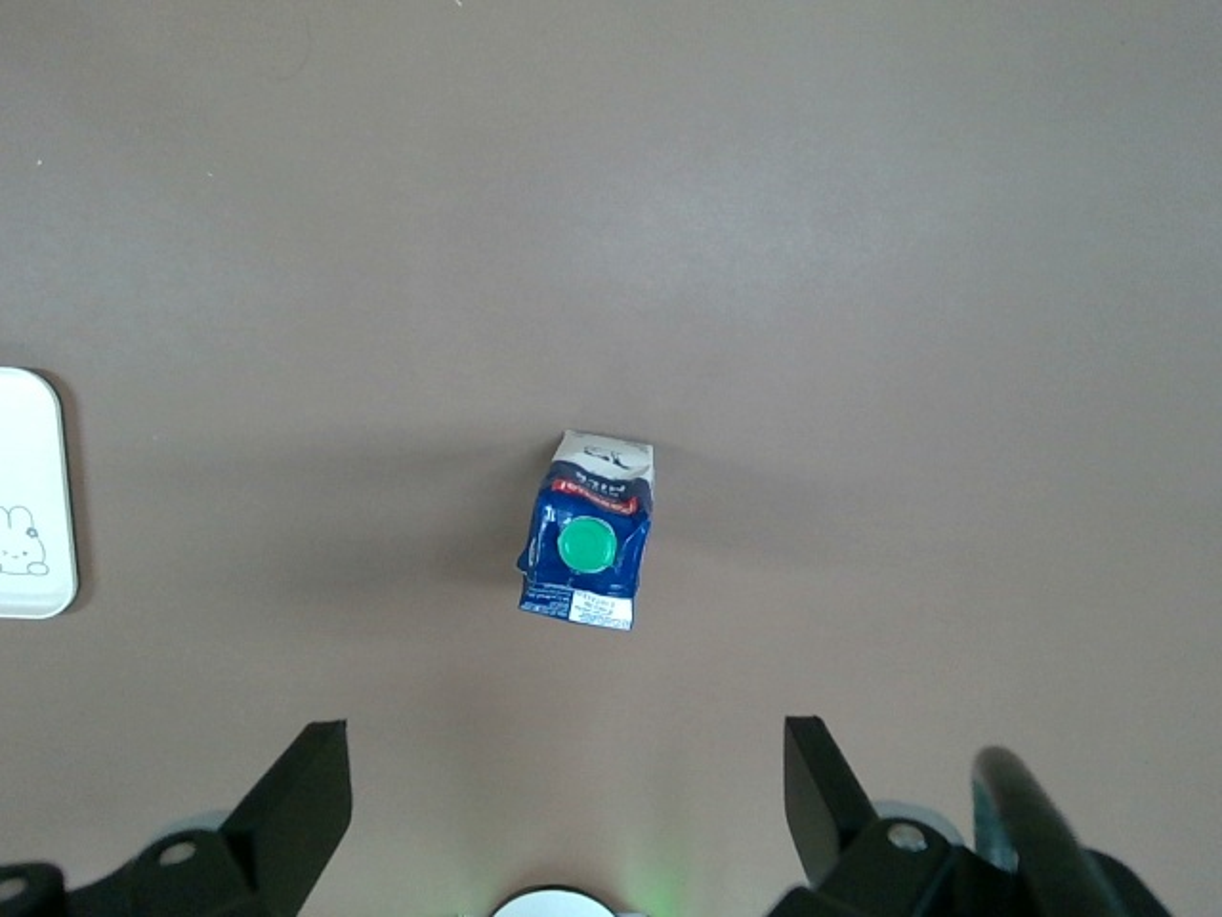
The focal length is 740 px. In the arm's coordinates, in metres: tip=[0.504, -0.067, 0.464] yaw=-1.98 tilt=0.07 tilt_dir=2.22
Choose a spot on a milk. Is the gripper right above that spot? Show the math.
Milk: at (594, 545)
Where the gripper would land: (614, 440)
Gap right in the image ~ -0.007 m
Gap up in the image ~ -0.036 m
Image right, in the arm's axes = (cos(yaw), sin(yaw)) = (cos(-1.98), sin(-1.98)) = (-0.398, -0.917)
Image up, in the arm's axes = (-sin(yaw), cos(yaw)) = (0.917, -0.398)
Move = gap right * image right + gap up * image up = -0.007 * (-0.398, -0.917) + (-0.036) * (0.917, -0.398) = (-0.030, 0.021) m
New position = tip + move = (0.504, -0.067) + (-0.030, 0.021) = (0.474, -0.046) m
Length of the move = sqrt((-0.030)**2 + 0.021**2) = 0.037 m
Lined up (within 0.02 m)? 0.037 >= 0.02, so no
